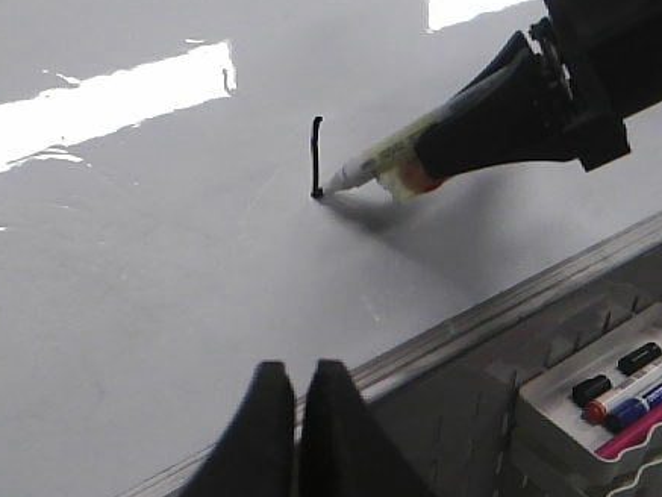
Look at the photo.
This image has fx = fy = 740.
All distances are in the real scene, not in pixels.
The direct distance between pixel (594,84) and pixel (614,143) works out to 3 centimetres.
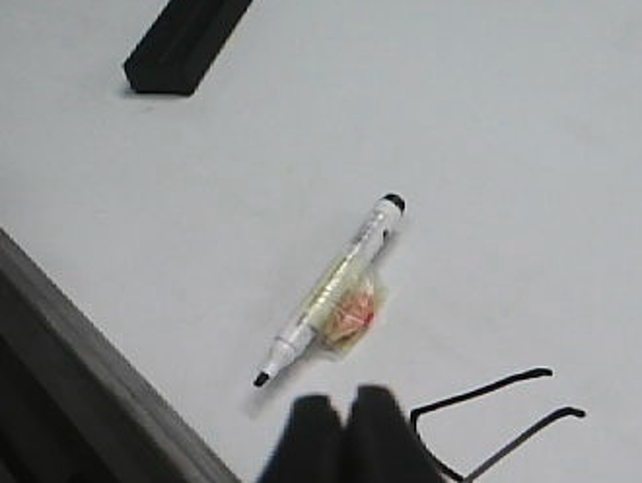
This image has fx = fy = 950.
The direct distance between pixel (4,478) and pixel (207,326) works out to 25 centimetres.
